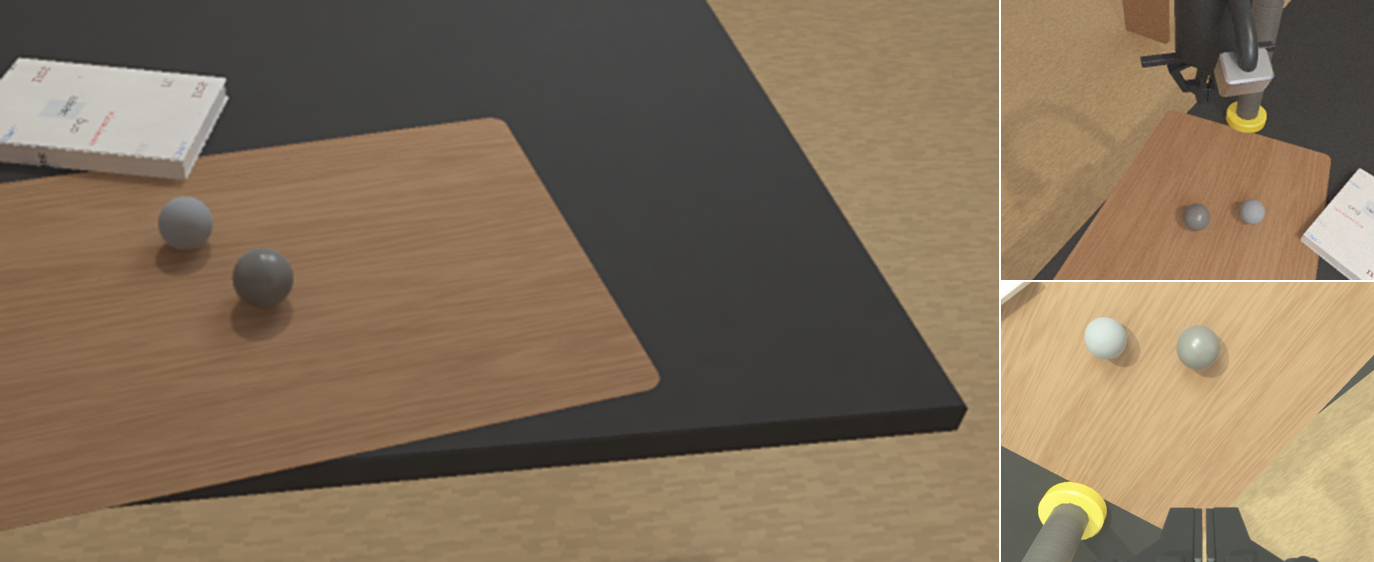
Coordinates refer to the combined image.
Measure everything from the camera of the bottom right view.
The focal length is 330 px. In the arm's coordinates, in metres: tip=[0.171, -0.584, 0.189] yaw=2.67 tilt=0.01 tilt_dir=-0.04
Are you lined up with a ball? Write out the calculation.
Ball: pixel (1197, 347)
Where the gripper would land: (1202, 340)
Gap right in the picture ≈ -0.006 m
Gap up in the picture ≈ -0.006 m
Picture right, in the arm's axes = (cos(yaw), sin(yaw)) = (cos(2.67), sin(2.67)) = (-0.891, 0.454)
Picture up, in the arm's axes = (-sin(yaw), cos(yaw)) = (-0.454, -0.891)
Move = gap right × picture right + gap up × picture up = -0.006 × (-0.891, 0.454) + (-0.006) × (-0.454, -0.891) = (0.008, 0.003) m
Goal = tip + move = (0.171, -0.584) + (0.008, 0.003) = (0.179, -0.581) m
Length of the move = √(0.008² + 0.003²) = 0.009 m
Lined up (within 0.02 m)? 0.009 < 0.02, so yes
